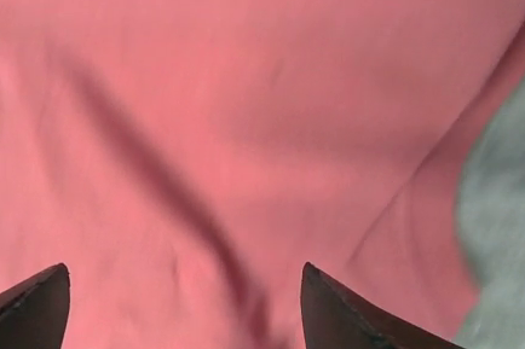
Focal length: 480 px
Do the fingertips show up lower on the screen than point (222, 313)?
No.
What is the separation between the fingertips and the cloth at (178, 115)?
0.097 metres.
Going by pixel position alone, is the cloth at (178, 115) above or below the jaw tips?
Above.
